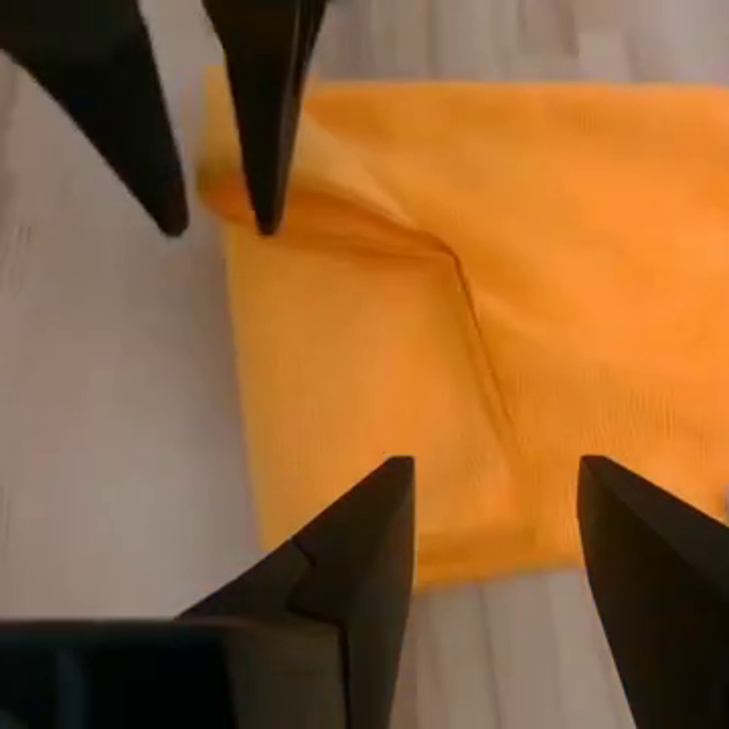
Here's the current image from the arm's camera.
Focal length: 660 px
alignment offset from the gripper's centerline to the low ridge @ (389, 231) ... Left 0.03 metres, up 0.02 metres.
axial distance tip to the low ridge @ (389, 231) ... 0.14 metres.
